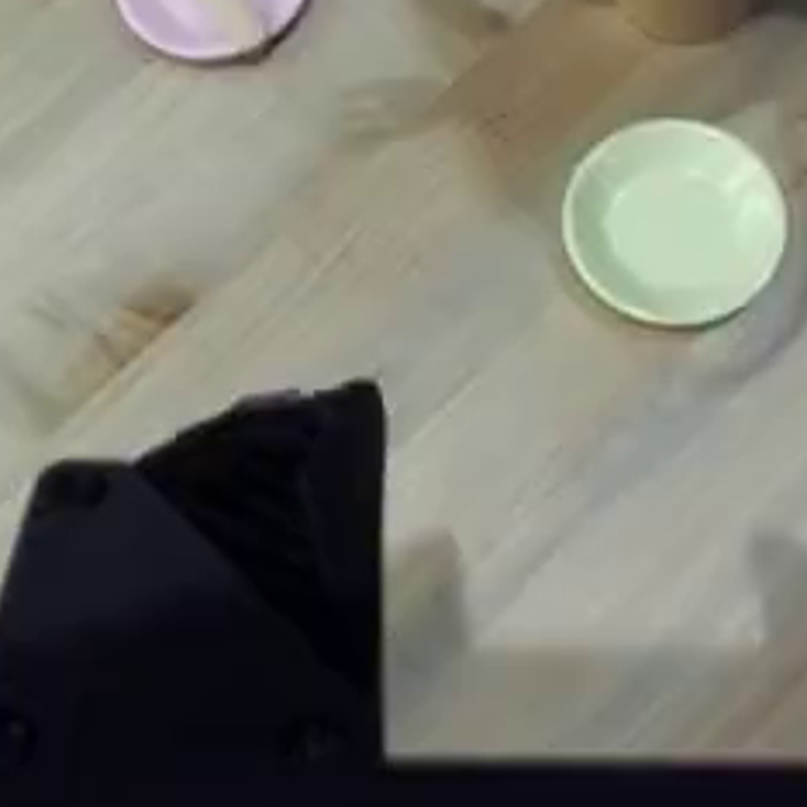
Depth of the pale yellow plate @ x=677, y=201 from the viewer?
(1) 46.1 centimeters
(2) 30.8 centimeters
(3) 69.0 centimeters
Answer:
(1) 46.1 centimeters
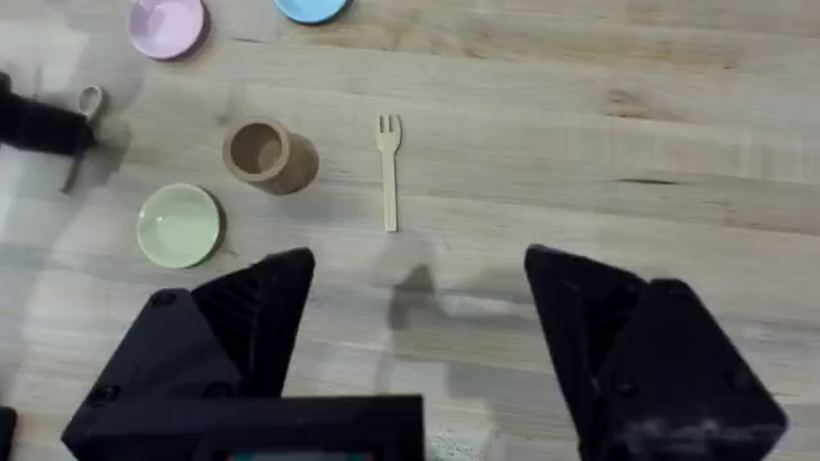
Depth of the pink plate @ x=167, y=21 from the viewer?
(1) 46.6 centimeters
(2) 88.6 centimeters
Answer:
(1) 46.6 centimeters
